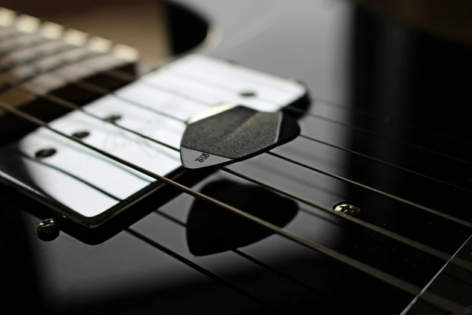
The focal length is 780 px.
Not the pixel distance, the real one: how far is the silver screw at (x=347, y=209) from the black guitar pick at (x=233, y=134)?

3.3 cm.

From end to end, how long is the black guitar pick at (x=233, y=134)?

2.9 cm.

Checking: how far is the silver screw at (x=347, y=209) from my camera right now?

17.8 cm.

